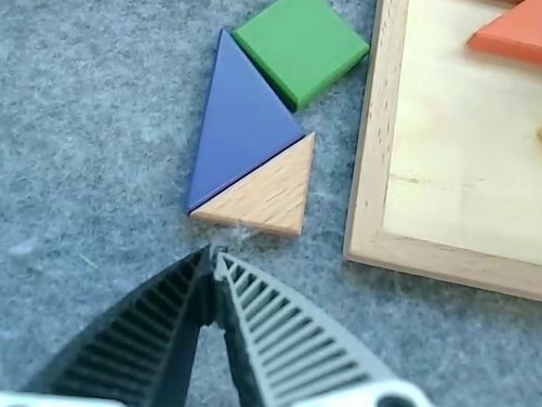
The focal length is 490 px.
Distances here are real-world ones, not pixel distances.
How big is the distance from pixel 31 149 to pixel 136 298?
66 millimetres

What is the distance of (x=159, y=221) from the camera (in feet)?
0.473

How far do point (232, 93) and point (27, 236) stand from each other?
2.89 inches

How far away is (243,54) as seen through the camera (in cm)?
15.6

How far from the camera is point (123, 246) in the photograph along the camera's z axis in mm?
141

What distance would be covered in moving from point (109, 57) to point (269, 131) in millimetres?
57

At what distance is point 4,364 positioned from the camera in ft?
0.423

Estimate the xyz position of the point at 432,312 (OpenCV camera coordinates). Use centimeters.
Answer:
(4.8, 3.3, 15.5)

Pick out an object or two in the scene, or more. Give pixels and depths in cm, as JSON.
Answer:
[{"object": "plain wooden triangle", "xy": [265, 199], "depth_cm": 14.6}, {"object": "green square", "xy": [300, 43], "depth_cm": 15.9}, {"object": "dark blue triangle", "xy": [243, 122], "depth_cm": 15.0}]

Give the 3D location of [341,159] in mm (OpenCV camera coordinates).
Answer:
(22, -14, 159)

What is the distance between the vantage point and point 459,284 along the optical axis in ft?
0.526

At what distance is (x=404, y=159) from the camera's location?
16.3 centimetres

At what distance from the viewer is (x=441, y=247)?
157 millimetres

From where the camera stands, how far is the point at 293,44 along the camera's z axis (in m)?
0.158

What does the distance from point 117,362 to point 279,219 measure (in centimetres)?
6.9
